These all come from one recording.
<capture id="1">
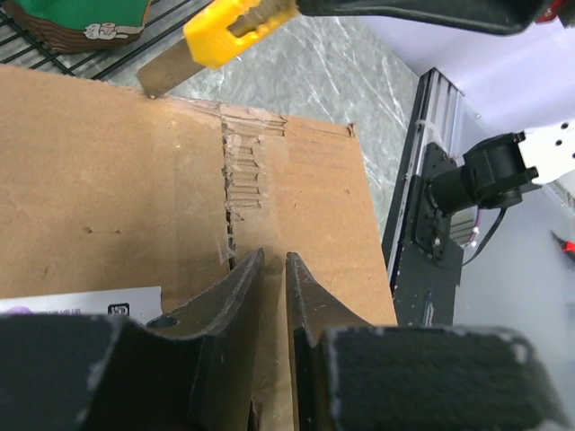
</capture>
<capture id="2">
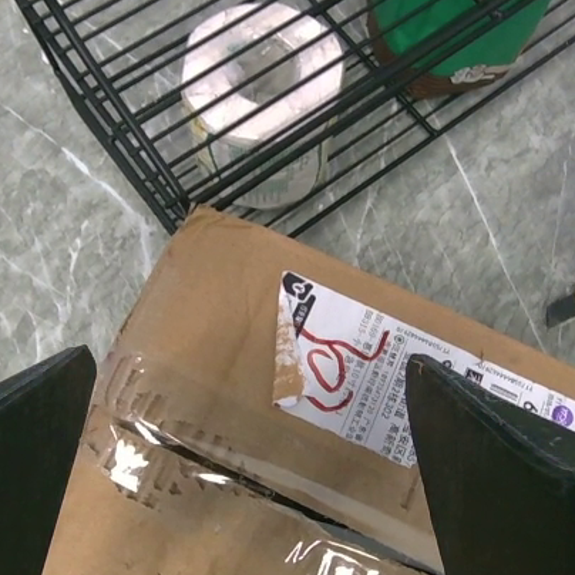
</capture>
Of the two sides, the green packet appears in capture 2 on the right.
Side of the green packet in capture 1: left.
